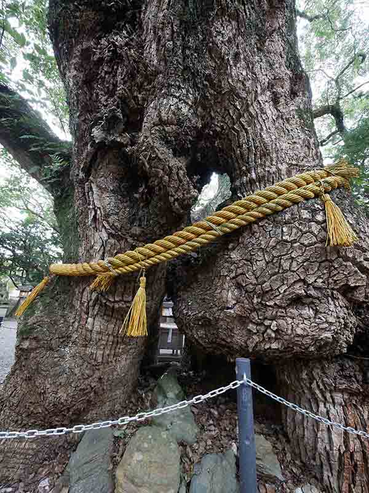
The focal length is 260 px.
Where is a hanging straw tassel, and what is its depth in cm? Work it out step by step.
Location: (137, 313)
Edges: (133, 336), (144, 272)
Size in pixels = √((144 - 133)² + (336 - 272)²) = 65 px
True size ≈ 36.7 cm
Distance from the camera = focal length × true size / size in pixels = 260 × 36.7 / 65 = 146.8 cm
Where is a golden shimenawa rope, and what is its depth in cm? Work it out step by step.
Location: (226, 225)
Edges: (19, 309), (356, 176)
Size in pixels = √((356 - 19)² + (309 - 176)²) = 362 px
True size ≈ 202.1 cm
Distance from the camera = focal length × true size / size in pixels = 260 × 202.1 / 362 = 145.2 cm
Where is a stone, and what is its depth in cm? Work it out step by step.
Location: (175, 418)
Edges: (163, 374), (186, 442)
Size in pixels = √((186 - 163)² + (442 - 374)²) = 72 px
True size ≈ 45.7 cm
Distance from the camera = focal length × true size / size in pixels = 260 × 45.7 / 72 = 165.0 cm
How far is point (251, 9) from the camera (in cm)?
179.3
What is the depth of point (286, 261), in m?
1.44
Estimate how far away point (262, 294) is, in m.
1.46
